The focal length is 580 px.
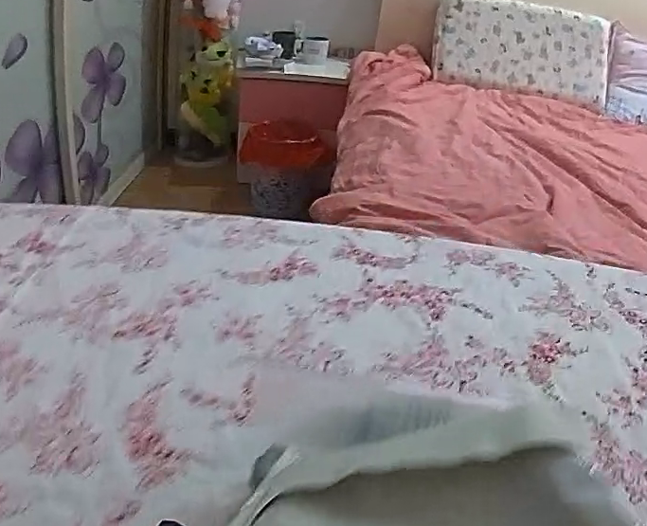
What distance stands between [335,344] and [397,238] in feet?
0.486

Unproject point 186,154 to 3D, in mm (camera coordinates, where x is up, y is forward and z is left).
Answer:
(475, 2449, 596)

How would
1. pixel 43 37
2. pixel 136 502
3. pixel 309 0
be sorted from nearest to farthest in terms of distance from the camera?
pixel 136 502 < pixel 43 37 < pixel 309 0

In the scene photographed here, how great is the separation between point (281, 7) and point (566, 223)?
1.653 metres

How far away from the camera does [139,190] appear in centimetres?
223.4

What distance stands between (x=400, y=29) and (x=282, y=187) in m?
0.785

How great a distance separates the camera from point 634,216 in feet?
4.236

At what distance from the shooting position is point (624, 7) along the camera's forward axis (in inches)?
79.60

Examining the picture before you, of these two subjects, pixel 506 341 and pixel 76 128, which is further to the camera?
pixel 76 128

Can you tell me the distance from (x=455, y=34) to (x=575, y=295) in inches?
72.38

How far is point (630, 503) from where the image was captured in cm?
26.0

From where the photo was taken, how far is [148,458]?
0.898 ft

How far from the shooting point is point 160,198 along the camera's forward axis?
2.181m

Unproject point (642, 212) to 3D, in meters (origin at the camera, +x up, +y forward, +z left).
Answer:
(0.149, 1.297, -0.778)

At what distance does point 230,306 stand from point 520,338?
195 mm

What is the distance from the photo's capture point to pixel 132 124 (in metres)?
2.241

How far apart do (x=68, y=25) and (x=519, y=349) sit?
5.580 ft

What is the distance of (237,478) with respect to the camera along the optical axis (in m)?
0.267

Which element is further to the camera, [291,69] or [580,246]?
[291,69]

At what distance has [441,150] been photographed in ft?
4.712

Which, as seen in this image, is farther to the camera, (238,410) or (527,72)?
(527,72)

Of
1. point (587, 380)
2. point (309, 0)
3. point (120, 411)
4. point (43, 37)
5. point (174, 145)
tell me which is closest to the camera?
point (120, 411)

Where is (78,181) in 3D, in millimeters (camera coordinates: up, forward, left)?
(293, 1833, 826)
